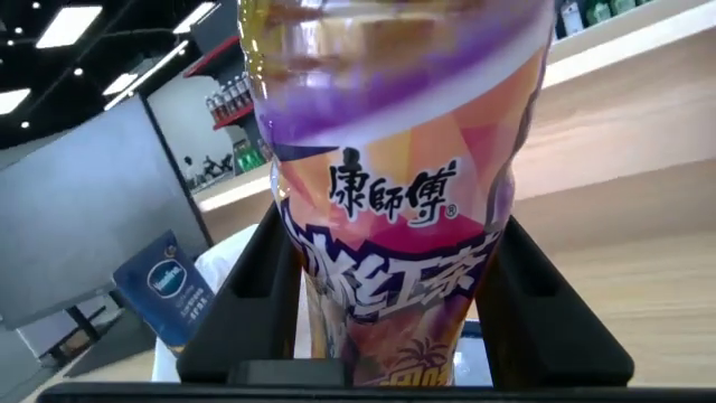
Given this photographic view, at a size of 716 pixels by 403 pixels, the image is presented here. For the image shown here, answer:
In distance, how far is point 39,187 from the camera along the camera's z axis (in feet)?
2.15

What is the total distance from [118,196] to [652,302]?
2.339 ft

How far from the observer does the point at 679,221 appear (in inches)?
13.65

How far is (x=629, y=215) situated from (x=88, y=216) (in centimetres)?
79.7

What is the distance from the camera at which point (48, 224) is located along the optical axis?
674 mm

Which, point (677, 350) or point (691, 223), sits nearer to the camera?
point (677, 350)

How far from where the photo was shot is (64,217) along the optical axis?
0.66 m

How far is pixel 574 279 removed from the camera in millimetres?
346

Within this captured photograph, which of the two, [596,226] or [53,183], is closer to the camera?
[596,226]

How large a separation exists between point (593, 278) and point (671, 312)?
6.8 cm

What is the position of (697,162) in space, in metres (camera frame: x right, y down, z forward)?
(0.341, -0.040, 0.366)

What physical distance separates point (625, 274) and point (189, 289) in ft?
1.33

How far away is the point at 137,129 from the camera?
0.58 m

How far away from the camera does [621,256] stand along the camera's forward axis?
342mm

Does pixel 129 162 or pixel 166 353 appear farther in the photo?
pixel 129 162

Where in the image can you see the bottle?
(404, 213)

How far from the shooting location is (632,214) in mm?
385

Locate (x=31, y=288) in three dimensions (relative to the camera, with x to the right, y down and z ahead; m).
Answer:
(-0.649, 0.170, 0.732)
